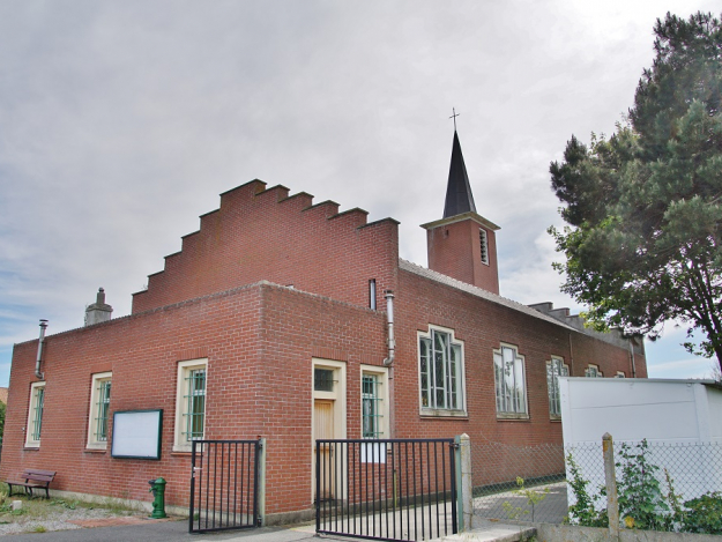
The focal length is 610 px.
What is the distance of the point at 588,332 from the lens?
94.3 ft

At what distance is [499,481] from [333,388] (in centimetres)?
680

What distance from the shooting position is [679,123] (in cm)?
1178

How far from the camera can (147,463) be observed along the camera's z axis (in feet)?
39.5

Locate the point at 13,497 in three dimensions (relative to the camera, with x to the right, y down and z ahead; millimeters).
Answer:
(-8403, 5472, 14741)

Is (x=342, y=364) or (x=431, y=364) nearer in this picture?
(x=342, y=364)

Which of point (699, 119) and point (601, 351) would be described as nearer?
point (699, 119)

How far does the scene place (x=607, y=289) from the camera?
15.8 metres

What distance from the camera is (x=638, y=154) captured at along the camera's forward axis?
13417 mm

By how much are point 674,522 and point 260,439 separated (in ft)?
19.9

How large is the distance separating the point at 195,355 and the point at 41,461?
22.9 ft

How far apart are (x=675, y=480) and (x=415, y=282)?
740 cm

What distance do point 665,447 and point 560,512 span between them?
320 centimetres

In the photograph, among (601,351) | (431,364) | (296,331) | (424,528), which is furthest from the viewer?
(601,351)

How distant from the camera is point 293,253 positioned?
16.0m

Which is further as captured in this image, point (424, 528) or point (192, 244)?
point (192, 244)

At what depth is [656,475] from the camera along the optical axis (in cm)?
815

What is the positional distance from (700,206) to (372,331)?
6804 mm

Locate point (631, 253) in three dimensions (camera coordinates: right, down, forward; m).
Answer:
(6.01, -0.38, 13.55)

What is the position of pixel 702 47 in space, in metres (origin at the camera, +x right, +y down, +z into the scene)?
(6.98, -4.55, 12.44)

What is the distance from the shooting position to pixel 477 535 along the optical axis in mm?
7014

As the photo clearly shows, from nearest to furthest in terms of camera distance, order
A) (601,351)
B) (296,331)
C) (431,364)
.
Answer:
(296,331) → (431,364) → (601,351)

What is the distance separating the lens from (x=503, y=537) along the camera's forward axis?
23.1ft
